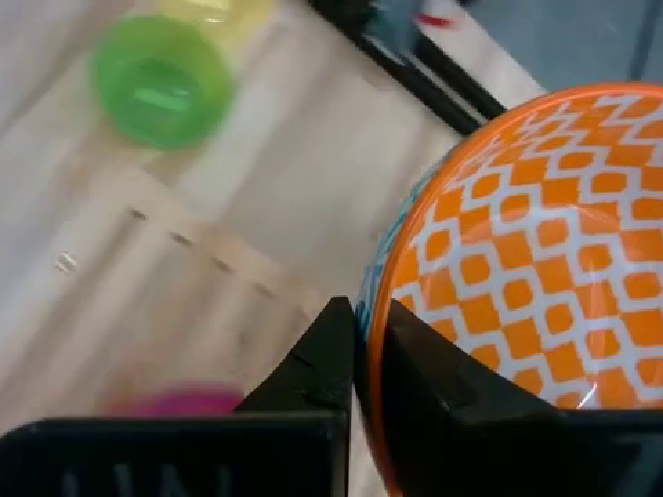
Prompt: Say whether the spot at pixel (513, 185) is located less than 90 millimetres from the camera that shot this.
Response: Nope.

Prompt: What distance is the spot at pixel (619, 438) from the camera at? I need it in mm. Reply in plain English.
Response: In this image, the depth of the spot at pixel (619, 438) is roughly 36 millimetres.

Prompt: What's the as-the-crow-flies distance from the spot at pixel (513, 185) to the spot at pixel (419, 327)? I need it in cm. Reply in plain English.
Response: Going straight from the spot at pixel (513, 185) to the spot at pixel (419, 327) covers 6.4 centimetres.

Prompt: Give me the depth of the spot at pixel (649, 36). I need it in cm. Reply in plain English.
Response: The estimated depth of the spot at pixel (649, 36) from the camera is 276.6 centimetres.

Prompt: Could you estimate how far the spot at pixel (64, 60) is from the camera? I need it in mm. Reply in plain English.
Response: The z-distance from the camera to the spot at pixel (64, 60) is 392 millimetres.

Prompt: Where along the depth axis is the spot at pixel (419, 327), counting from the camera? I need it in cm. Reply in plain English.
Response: The z-distance from the camera to the spot at pixel (419, 327) is 8.8 centimetres.

